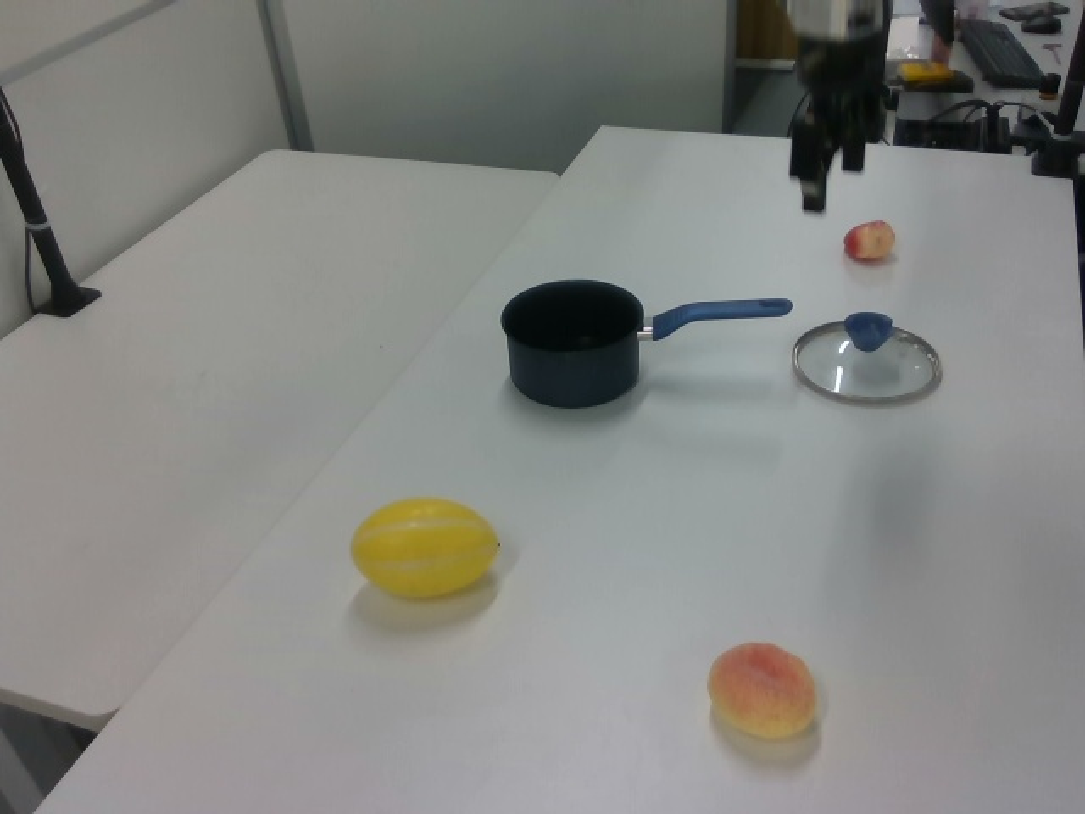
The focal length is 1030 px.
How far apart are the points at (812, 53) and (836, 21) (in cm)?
4.0
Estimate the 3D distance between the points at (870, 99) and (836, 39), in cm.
9.5
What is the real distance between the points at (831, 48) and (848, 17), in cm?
3.2
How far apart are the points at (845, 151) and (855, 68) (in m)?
0.140
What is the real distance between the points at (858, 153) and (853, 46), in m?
0.155
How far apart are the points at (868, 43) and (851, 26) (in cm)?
2.9
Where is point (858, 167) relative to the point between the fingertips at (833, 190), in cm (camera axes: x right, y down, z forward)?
3.1, -2.8, 1.8
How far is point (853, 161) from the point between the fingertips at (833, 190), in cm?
4.5
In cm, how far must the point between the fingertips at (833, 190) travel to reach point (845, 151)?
4.9
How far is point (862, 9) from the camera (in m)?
0.872
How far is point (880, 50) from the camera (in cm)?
91.5
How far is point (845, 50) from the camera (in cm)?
90.0
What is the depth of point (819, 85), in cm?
92.8
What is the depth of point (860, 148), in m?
1.029
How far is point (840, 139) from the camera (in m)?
0.953
